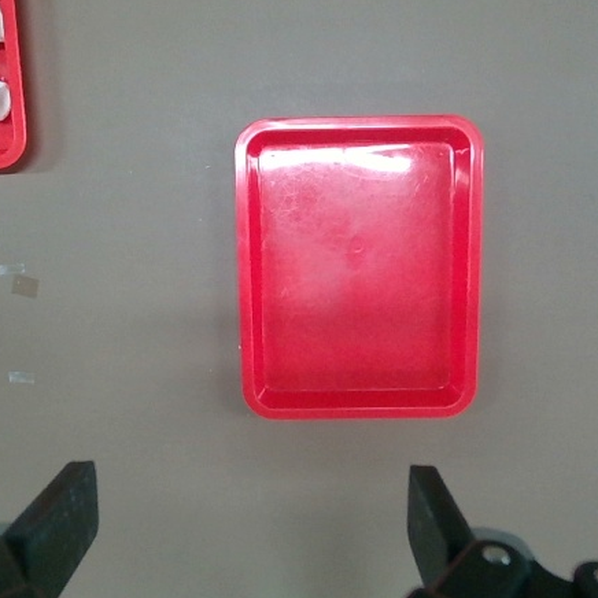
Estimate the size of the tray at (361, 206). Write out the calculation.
True size ≈ 32.9 cm
Edge pixels: (359, 118), (359, 417)
Apparent size = 417 - 118 = 299 px
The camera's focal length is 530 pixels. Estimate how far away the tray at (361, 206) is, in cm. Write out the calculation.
Distance = focal length * true size / apparent size = 530 * 32.9 / 299 = 58.3 cm
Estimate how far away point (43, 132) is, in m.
0.596
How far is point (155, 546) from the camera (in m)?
0.664
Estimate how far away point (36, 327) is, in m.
0.628
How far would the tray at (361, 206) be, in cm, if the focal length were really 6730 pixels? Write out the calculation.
Distance = focal length * true size / apparent size = 6730 * 32.9 / 299 = 740.5 cm
